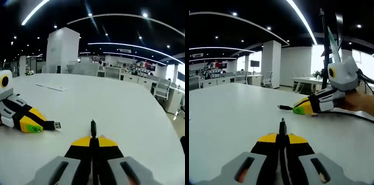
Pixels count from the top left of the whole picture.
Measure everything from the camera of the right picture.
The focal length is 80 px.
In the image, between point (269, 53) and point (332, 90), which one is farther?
point (269, 53)

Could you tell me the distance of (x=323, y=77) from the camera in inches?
20.27

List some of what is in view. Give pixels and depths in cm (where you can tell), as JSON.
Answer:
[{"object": "black plug", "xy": [282, 125], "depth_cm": 12.7}, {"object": "white table", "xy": [228, 111], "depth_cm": 19.0}, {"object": "black cable", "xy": [367, 120]}]

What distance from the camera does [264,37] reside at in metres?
3.662

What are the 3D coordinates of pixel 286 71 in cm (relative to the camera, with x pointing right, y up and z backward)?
(32.9, 132.4, -500.9)

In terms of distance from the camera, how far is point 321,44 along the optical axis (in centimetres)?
356.9

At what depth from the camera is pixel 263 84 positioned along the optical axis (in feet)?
9.951

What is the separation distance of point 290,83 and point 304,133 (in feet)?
16.179

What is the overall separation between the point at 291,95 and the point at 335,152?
31.4cm

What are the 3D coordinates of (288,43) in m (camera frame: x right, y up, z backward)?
(0.427, 2.962, -4.206)

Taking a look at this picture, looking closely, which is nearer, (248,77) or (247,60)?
(248,77)

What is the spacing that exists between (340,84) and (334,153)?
14.0cm

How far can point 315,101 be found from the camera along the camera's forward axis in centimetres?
18.0

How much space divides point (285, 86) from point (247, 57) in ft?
12.143

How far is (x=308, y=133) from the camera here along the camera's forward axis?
0.134 m

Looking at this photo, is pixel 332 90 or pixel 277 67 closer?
pixel 332 90

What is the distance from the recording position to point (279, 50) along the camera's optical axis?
4.022 m

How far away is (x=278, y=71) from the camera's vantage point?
4.283 meters
